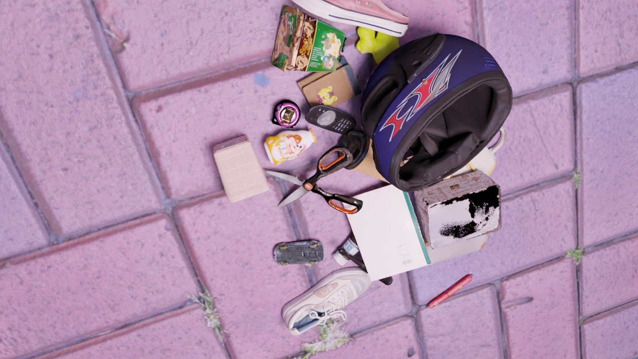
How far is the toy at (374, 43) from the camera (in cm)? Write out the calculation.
Endpoints: (356, 33), (399, 46)
Actual size ≈ 9.3 cm
Size in the image = √((399 - 356)² + (46 - 33)²) = 45 px
Focal length ≈ 460 px
Distance = focal length · actual size / size in the image = 460 · 9.3 / 45 = 95.1 cm
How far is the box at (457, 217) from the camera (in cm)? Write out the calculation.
Endpoints: (419, 224), (501, 199)
Actual size ≈ 20.3 cm
Size in the image = √((501 - 419)² + (224 - 199)²) = 86 px
Distance = focal length · actual size / size in the image = 460 · 20.3 / 86 = 108.6 cm
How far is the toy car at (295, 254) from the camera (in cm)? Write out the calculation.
Endpoints: (272, 253), (323, 251)
Actual size ≈ 12.0 cm
Size in the image = √((323 - 272)² + (253 - 251)²) = 51 px
Distance = focal length · actual size / size in the image = 460 · 12.0 / 51 = 108.2 cm
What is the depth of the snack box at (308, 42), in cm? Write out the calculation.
Endpoints: (276, 36), (343, 50)
Actual size ≈ 13.4 cm
Size in the image = √((343 - 276)² + (50 - 36)²) = 68 px
Distance = focal length · actual size / size in the image = 460 · 13.4 / 68 = 90.6 cm
